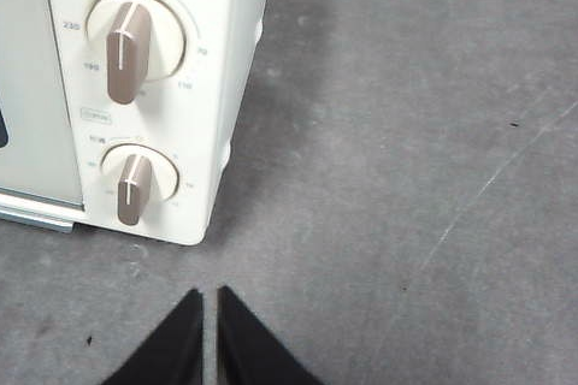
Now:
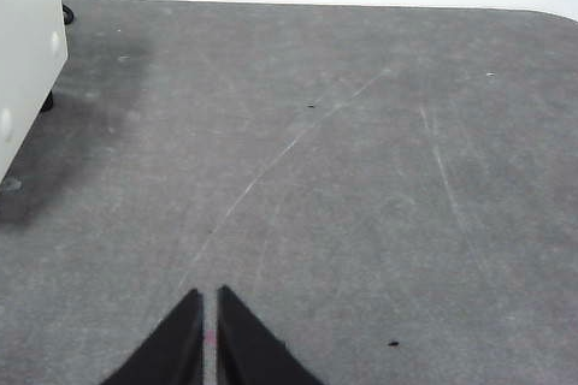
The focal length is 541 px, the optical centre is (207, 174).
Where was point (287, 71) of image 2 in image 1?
[486, 65]
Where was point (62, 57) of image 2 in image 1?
[257, 39]
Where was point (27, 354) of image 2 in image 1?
out of view
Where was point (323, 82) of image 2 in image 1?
[528, 89]
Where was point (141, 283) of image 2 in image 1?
[338, 342]
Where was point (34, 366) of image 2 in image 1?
out of view
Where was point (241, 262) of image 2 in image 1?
[438, 336]
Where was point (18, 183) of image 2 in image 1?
hidden
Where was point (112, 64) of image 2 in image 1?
[292, 27]
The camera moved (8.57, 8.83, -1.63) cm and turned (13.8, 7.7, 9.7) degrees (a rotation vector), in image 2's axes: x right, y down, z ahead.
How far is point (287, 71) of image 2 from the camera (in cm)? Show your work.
In image 1: (486, 65)
Lens distortion: small
With the camera's turn undone = (486, 65) rotated by (-13.8, -7.7, -9.7) degrees = (384, 163)
Disparity in x = 384 − 287 = 97 px
Pixels from centre = 384 − 207 = 177 px
Depth = (focal length × move right − pixels from centre × move ahead) / disparity = (541 × 8.57 − 177 × (-1.63)) / 97 = (4636.37 − (-288.51)) / 97 = 4924.88 / 97 = 50.8 cm
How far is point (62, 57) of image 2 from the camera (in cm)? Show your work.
In image 1: (257, 39)
Lens distortion: small
With the camera's turn undone = (257, 39) rotated by (-13.8, -7.7, -9.7) degrees = (172, 172)
Disparity in y = 172 − 57 = 115 px
Pixels from centre = 172 − 174 = -2 px
Depth = (focal length × move down − pixels from centre × move ahead) / disparity = (541 × 8.83 − (-2) × (-1.63)) / 115 = (4777.03 − 3.26) / 115 = 4773.77 / 115 = 41.5 cm
